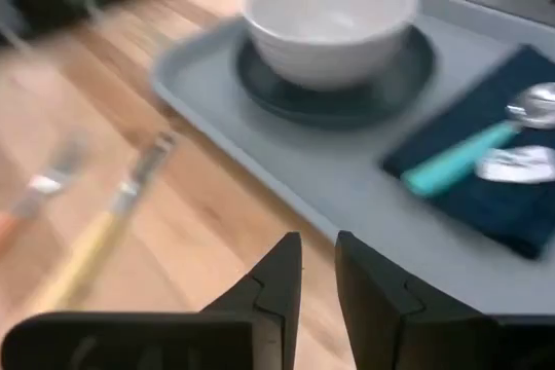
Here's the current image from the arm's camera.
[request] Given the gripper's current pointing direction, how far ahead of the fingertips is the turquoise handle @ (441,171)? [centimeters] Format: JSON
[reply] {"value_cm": 14.0}
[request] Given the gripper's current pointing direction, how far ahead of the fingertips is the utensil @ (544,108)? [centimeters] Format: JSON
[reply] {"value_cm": 20.0}
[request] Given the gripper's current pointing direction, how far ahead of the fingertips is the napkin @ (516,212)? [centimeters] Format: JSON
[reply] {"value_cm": 11.7}
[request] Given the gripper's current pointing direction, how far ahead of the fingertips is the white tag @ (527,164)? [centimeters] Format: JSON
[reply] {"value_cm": 15.1}
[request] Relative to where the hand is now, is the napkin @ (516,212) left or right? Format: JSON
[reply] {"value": "right"}
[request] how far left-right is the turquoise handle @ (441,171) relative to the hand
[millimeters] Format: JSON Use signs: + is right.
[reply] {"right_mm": 104}
